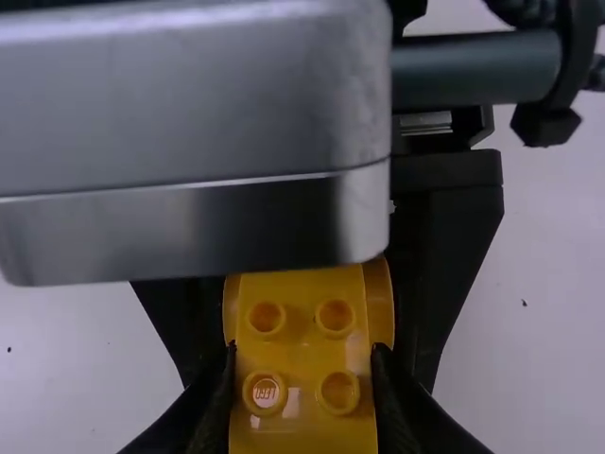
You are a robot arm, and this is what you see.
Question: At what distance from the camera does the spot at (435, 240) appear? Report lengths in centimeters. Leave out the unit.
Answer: 8.9

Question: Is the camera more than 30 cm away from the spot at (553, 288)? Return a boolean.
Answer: False

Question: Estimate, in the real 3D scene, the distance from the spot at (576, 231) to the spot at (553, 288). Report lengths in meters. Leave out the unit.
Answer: 0.029

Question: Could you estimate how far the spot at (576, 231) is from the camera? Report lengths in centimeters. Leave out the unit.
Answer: 15.1

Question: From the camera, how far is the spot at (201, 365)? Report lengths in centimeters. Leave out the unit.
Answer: 10.3

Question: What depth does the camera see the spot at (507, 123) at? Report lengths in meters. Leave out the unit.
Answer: 0.179

